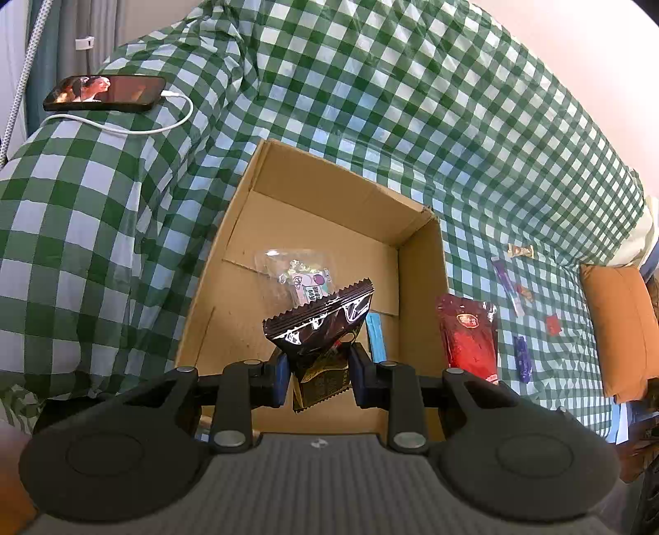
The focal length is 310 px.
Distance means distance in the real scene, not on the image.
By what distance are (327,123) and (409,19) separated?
29.9cm

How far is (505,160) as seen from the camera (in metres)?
0.636

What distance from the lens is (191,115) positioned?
0.362m

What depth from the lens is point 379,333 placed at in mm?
423

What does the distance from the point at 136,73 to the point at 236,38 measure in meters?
0.241

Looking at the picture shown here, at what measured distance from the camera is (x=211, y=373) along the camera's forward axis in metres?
0.311

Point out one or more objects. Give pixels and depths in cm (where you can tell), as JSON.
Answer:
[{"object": "clear candy bag", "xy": [301, 276]}, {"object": "blue stick", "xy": [377, 338], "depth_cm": 41.8}, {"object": "white cable", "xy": [152, 131]}, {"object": "open cardboard box", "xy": [424, 264], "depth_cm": 43.5}, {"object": "orange cushion", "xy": [618, 329]}, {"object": "dark brown snack packet", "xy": [319, 329], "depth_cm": 13.1}]

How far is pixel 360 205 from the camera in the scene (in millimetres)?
451

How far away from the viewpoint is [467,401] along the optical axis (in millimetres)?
73

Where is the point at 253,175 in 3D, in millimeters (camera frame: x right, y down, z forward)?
(-95, -140, 405)

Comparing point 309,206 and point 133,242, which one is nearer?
point 133,242

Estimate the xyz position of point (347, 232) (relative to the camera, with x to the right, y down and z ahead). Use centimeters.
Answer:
(4.3, -6.9, 49.3)

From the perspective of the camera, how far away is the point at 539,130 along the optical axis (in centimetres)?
56.2

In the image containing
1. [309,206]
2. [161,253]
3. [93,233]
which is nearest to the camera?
[93,233]

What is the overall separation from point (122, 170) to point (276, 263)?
22.8cm

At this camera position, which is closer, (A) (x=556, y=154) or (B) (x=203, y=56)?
(B) (x=203, y=56)

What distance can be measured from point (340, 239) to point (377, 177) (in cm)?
24.1

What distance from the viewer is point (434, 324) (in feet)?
1.226
